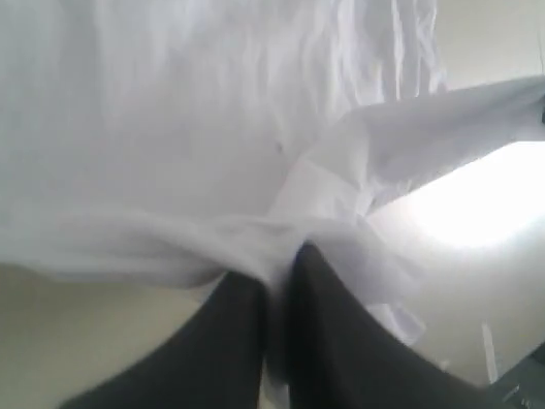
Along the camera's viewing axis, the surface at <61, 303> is 22.2 centimeters out.
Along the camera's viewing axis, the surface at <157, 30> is 26.3 centimeters out.
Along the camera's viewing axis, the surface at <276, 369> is 11.8 centimeters out.
